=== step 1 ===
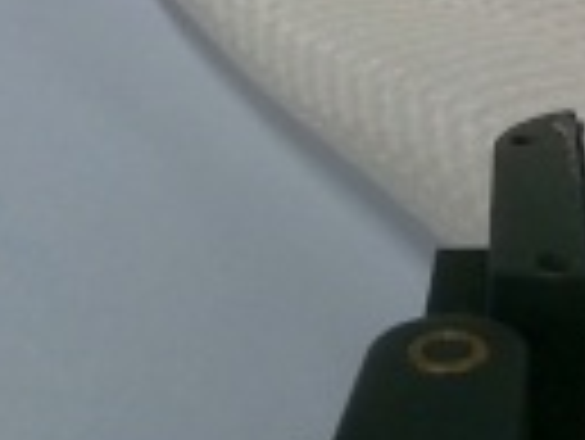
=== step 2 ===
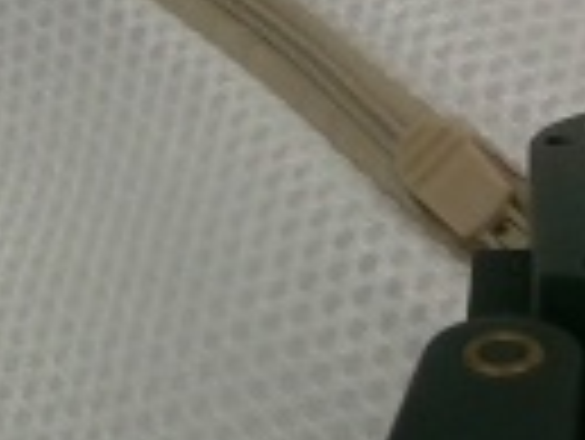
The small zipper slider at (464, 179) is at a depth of 0.120 m.
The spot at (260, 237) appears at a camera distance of 0.144 m.
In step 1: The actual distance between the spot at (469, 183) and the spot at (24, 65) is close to 0.108 m.
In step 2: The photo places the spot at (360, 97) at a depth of 0.143 m.
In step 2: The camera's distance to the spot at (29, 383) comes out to 0.156 m.
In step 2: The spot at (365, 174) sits 0.140 m from the camera.
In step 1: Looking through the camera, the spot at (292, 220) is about 0.171 m away.
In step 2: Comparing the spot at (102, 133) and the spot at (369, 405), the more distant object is the spot at (102, 133).
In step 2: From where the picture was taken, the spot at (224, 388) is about 0.129 m away.
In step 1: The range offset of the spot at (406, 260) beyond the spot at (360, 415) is 0.089 m.
